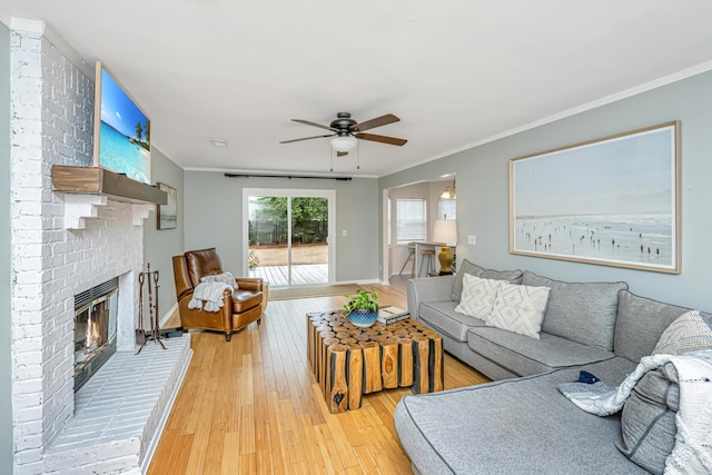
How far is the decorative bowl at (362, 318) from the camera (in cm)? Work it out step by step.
Opposite edges: (347, 318), (377, 318)
Real span ≈ 25.7 cm
Apparent span = 377 − 347 = 30 px
Focal length ≈ 320 px
Distance = focal length × real span ÷ apparent span = 320 × 25.7 ÷ 30 = 274.1 cm
